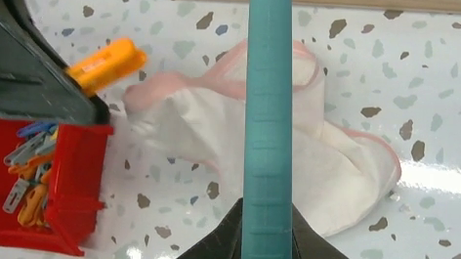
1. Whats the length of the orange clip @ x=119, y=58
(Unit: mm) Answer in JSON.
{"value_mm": 40}
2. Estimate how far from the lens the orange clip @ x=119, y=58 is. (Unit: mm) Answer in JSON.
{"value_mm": 225}
